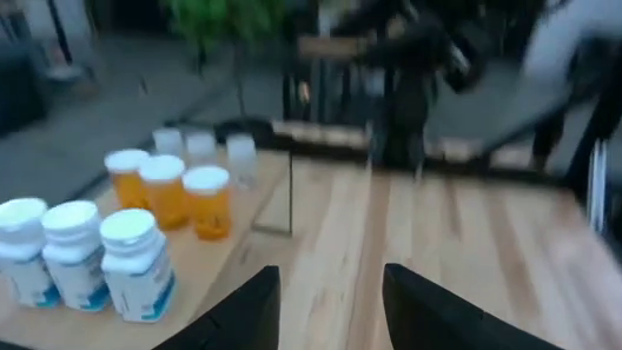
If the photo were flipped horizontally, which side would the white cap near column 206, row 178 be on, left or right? Right.
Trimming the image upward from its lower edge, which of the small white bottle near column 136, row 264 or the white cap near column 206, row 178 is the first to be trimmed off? The small white bottle.
